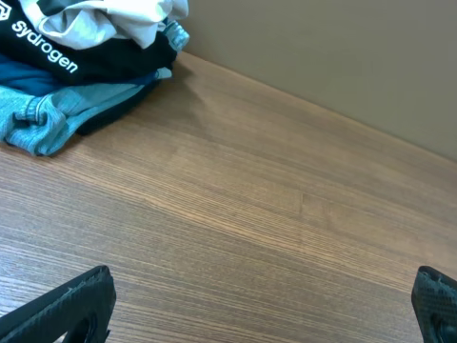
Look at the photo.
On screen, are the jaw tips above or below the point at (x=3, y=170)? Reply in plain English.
In the shot, the jaw tips are below the point at (x=3, y=170).
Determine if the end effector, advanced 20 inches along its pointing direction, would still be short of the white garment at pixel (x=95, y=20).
no
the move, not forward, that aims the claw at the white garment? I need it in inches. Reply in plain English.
6.3 inches to the left and 2.9 inches up, then it's aligned.
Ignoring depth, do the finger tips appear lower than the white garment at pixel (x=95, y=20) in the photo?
Yes.
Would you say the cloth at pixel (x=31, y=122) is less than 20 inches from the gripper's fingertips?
yes
